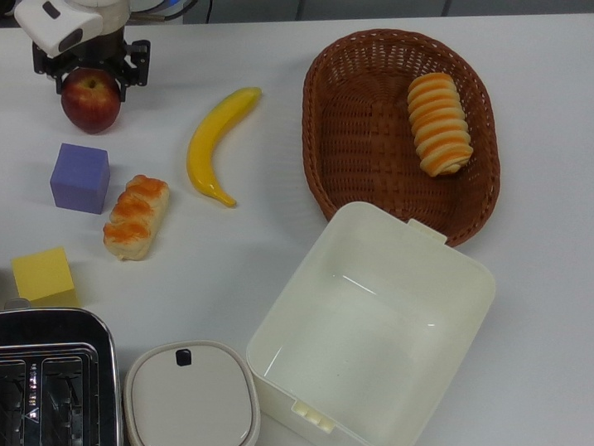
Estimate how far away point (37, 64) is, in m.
0.923
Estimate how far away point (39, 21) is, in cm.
78.2
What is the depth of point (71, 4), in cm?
78.0
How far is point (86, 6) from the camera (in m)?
0.776
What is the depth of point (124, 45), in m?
0.905
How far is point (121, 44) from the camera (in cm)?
88.0
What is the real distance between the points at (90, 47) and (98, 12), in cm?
7.1
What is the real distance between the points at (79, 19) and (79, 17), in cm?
0.2
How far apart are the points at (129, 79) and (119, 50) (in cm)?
6.3
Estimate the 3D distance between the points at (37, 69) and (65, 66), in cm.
4.1
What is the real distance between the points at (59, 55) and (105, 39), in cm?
12.2
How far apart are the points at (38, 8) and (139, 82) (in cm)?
19.3
